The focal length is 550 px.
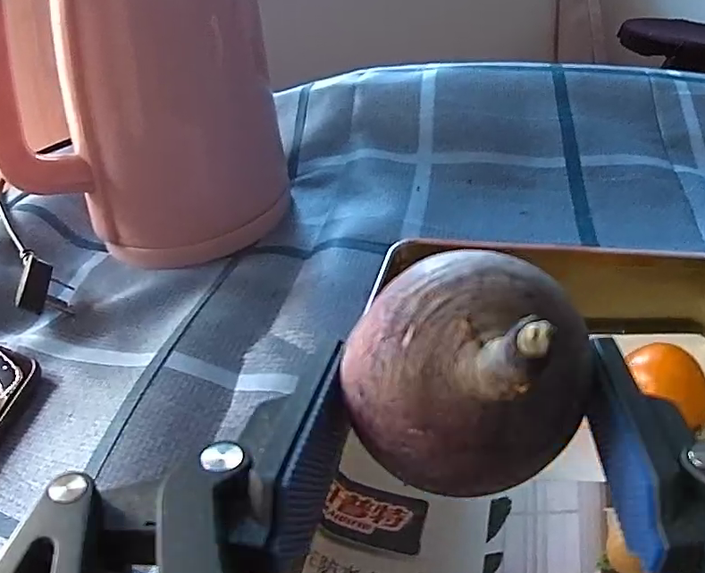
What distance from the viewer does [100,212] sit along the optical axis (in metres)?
0.31

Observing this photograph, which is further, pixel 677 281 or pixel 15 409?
pixel 15 409

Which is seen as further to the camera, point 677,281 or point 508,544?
point 677,281

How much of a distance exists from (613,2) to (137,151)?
2579mm

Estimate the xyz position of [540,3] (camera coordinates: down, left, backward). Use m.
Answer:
(-1.182, -0.754, -1.963)

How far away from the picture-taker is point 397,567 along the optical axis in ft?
0.52

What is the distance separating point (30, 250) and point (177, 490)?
11.47 inches

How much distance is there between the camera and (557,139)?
35.8cm

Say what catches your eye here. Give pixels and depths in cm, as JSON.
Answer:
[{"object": "pink kettle", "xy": [142, 65], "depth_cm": 26.4}, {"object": "big round purple-brown fruit", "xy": [465, 373], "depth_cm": 8.9}, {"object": "gold-walled tray", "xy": [624, 266], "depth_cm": 20.8}]

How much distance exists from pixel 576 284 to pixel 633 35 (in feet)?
6.49

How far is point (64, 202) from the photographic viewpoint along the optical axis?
1.169 ft

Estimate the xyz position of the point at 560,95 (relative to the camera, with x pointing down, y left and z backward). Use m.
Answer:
(-0.146, -0.157, -0.377)

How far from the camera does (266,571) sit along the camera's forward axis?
0.07 meters

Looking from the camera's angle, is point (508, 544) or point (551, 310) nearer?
point (551, 310)

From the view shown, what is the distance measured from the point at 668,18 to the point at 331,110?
237.0 centimetres

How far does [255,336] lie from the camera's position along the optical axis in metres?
0.26

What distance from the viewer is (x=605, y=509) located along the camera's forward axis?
0.534ft

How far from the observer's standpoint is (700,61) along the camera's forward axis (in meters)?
1.57
